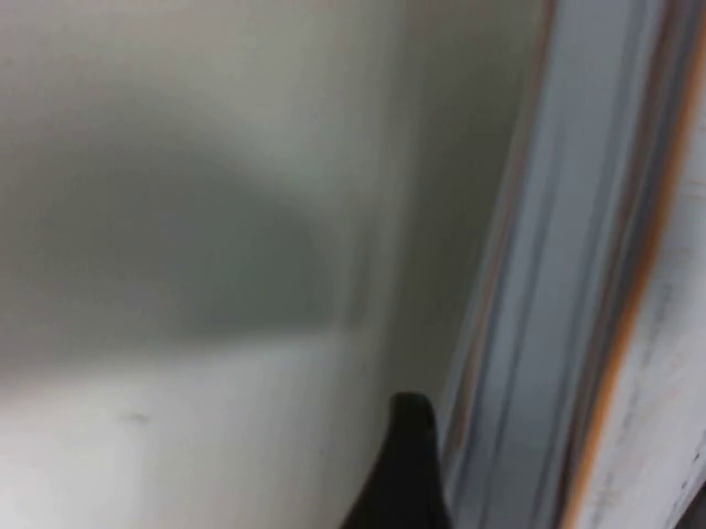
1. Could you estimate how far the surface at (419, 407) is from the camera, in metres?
0.106 m
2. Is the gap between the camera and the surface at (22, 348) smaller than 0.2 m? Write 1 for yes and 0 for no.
1
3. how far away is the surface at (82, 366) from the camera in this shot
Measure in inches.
4.7 in
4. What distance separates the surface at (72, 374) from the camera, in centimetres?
11.7 cm
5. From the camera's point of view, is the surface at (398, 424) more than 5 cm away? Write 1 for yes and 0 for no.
1
